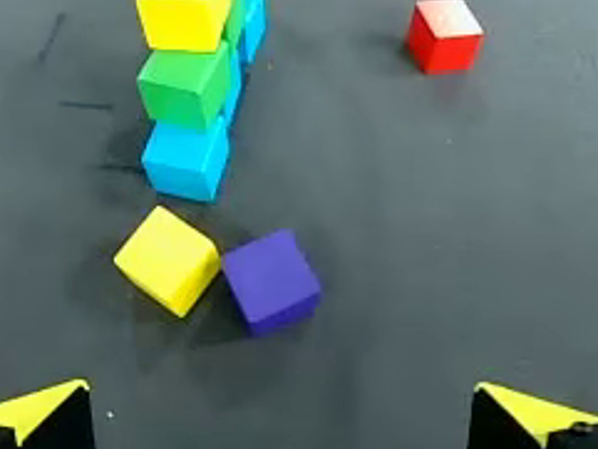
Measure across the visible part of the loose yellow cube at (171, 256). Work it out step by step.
Physical size ≈ 3.3 cm
Edges: (144, 294), (193, 228)
Size in pixels = sqrt((193 - 144)^2 + (294 - 228)^2) = 82 px
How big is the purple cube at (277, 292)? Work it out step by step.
Physical size ≈ 3.5 cm
Edges: (255, 239), (289, 322)
Size in pixels = sqrt((289 - 255)^2 + (322 - 239)^2) = 90 px
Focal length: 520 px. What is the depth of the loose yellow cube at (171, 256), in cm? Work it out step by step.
Depth = focal length * physical size / size in pixels = 520 * 3.3 / 82 = 20.9 cm
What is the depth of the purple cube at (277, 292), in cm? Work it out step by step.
Depth = focal length * physical size / size in pixels = 520 * 3.5 / 90 = 20.2 cm
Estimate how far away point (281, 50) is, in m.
0.29
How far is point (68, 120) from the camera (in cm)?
27.0
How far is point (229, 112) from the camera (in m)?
0.26
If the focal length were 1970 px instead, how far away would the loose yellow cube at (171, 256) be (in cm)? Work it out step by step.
Depth = focal length * physical size / size in pixels = 1970 * 3.3 / 82 = 79.3 cm
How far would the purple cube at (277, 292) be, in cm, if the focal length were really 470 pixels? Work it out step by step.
Depth = focal length * physical size / size in pixels = 470 * 3.5 / 90 = 18.3 cm
